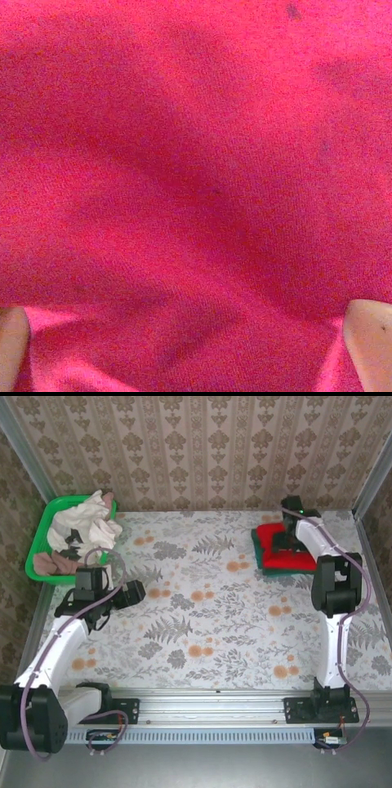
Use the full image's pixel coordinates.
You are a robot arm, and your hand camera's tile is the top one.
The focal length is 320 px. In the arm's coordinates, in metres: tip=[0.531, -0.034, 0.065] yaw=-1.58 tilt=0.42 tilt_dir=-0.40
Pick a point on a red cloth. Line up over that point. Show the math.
Red cloth: at (181, 163)
Where the gripper would land: (187, 317)
Gap right in the image ~ -0.001 m
Gap up in the image ~ 0.045 m
Image right, in the arm's axes = (cos(yaw), sin(yaw)) = (cos(-1.58), sin(-1.58)) = (-0.009, -1.000)
Image up, in the arm's axes = (-sin(yaw), cos(yaw)) = (1.000, -0.009)
Move = gap right * image right + gap up * image up = -0.001 * (-0.009, -1.000) + 0.045 * (1.000, -0.009) = (0.045, 0.001) m
Goal = tip + move = (0.531, -0.034) + (0.045, 0.001) = (0.576, -0.033) m
Length of the move = sqrt(0.045**2 + 0.001**2) = 0.045 m
Lined up to begin with (within 0.02 m)? 0.045 >= 0.02, so no
